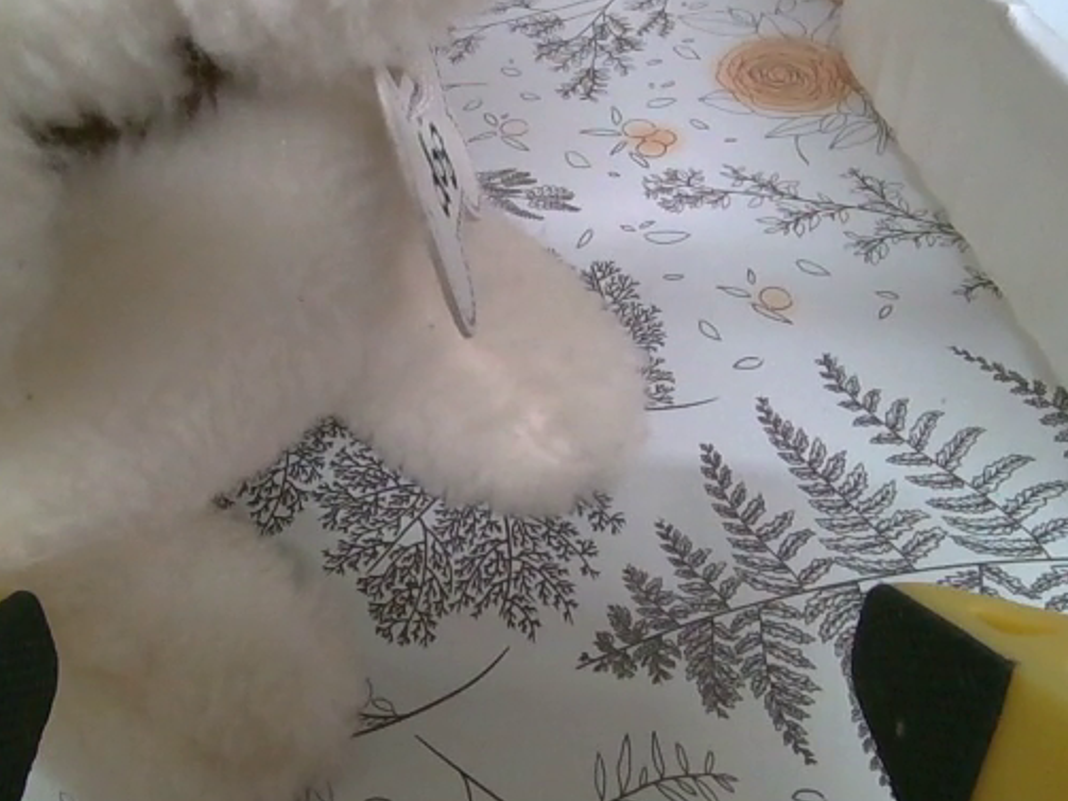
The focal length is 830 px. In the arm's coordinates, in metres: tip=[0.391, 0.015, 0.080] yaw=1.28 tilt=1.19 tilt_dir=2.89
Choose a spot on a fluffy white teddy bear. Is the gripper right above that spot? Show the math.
Fluffy white teddy bear: pixel (69, 239)
Spot straight below the gripper: (483, 774)
Gap right in the picture ~ -0.030 m
Gap up in the picture ~ 0.018 m
Picture right, in the arm's axes = (cos(yaw), sin(yaw)) = (cos(1.28), sin(1.28)) = (0.287, 0.958)
Picture up, in the arm's axes = (-sin(yaw), cos(yaw)) = (-0.958, 0.287)
Move = gap right * picture right + gap up * picture up = -0.030 * (0.287, 0.958) + 0.018 * (-0.958, 0.287) = (-0.026, -0.024) m
Goal = tip + move = (0.391, 0.015) + (-0.026, -0.024) = (0.365, -0.009) m
Distance to move = sqrt((-0.026)**2 + (-0.024)**2) = 0.035 m
Lined up (within 0.02 m)? 0.035 >= 0.02, so no
